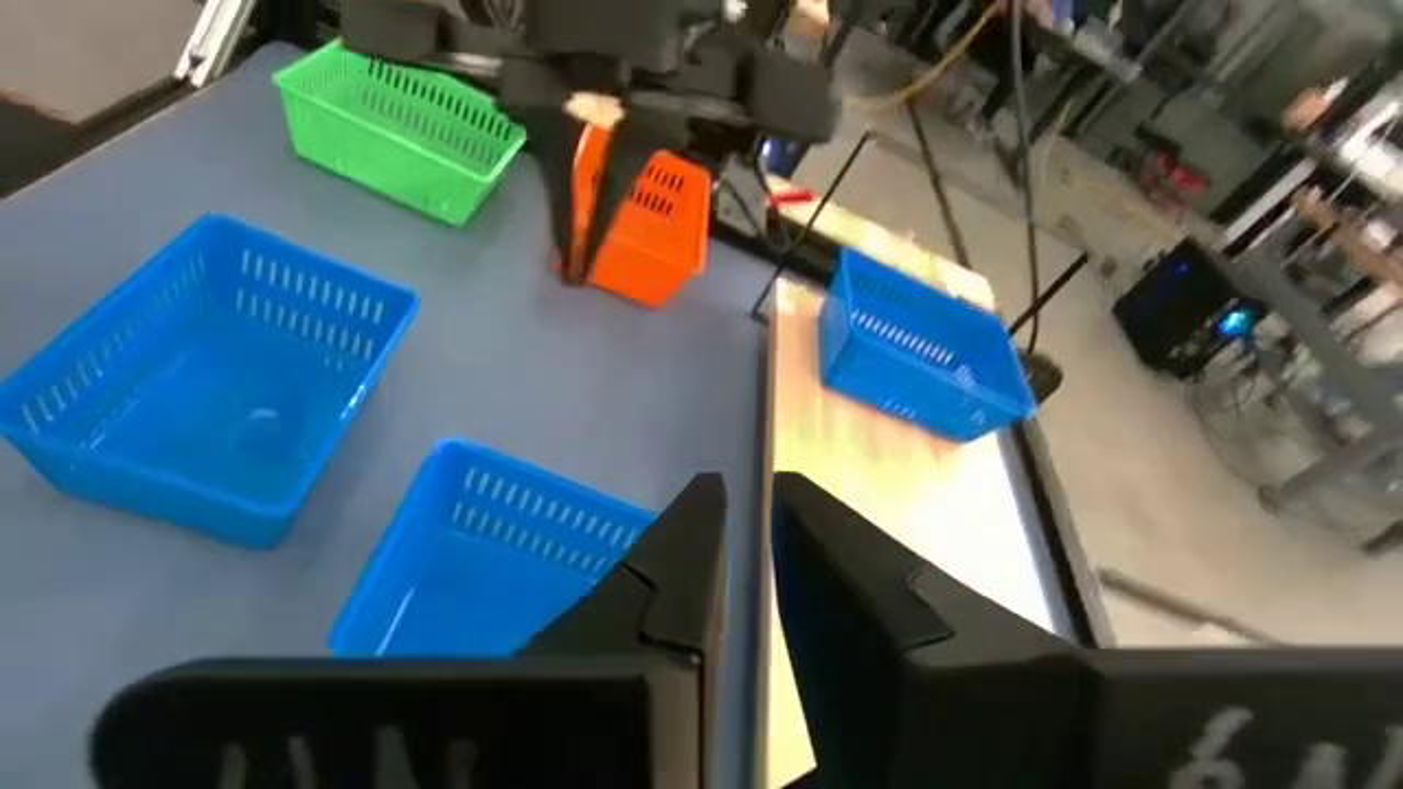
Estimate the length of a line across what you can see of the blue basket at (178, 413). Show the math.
True size ~ 14.9 cm
Opposite edges: (115, 505), (274, 237)
Size in pixels = sqrt((274 - 115)**2 + (505 - 237)**2) = 312 px
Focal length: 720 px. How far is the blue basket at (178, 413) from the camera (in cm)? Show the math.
Distance = focal length * true size / size in pixels = 720 * 14.9 / 312 = 34.4 cm
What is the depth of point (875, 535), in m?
0.081
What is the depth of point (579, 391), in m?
0.467
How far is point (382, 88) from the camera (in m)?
0.552
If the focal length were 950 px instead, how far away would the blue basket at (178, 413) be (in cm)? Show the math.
Distance = focal length * true size / size in pixels = 950 * 14.9 / 312 = 45.4 cm
